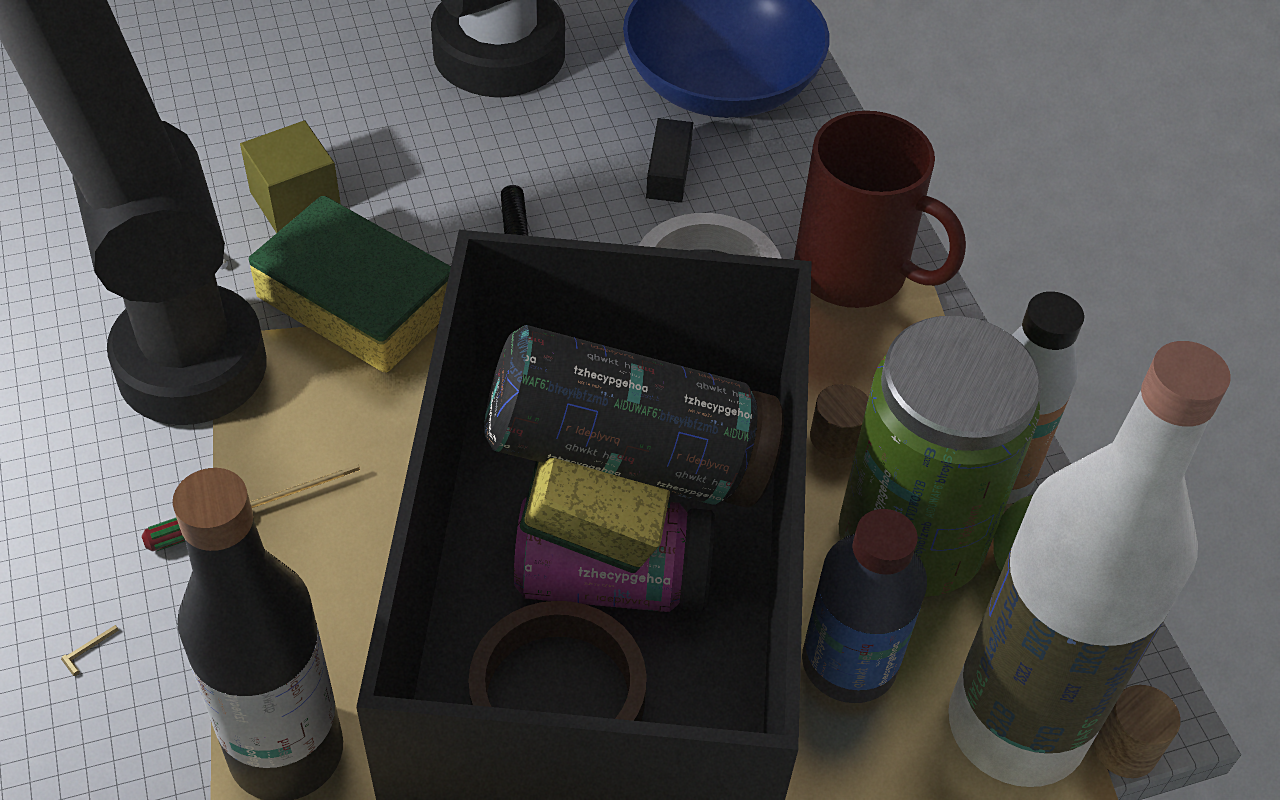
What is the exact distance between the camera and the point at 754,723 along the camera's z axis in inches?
33.76

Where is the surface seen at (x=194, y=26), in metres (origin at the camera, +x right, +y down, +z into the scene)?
(-0.331, -0.278, 1.196)

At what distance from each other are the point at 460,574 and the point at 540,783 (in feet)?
0.551

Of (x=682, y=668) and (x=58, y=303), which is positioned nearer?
(x=682, y=668)

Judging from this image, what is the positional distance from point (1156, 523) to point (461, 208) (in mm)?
564

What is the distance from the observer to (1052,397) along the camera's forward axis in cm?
87.5

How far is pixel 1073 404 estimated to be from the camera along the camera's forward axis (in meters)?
2.046

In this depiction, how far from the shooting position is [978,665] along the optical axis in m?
0.807

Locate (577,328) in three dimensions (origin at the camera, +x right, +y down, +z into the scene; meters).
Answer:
(-0.037, -0.043, 0.959)

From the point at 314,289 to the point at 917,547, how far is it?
398 millimetres

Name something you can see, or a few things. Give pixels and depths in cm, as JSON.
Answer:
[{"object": "hex key", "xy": [84, 648], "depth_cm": 87.1}, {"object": "bowl", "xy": [726, 52], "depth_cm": 119.5}]

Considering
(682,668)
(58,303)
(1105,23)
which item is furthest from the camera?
(1105,23)

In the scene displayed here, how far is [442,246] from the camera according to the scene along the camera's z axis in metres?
1.069

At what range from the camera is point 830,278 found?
1.031 metres

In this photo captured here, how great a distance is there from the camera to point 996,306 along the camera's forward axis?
7.033ft

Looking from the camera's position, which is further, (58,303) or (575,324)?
(58,303)

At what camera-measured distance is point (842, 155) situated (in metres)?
1.035

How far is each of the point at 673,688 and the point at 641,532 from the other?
98 mm
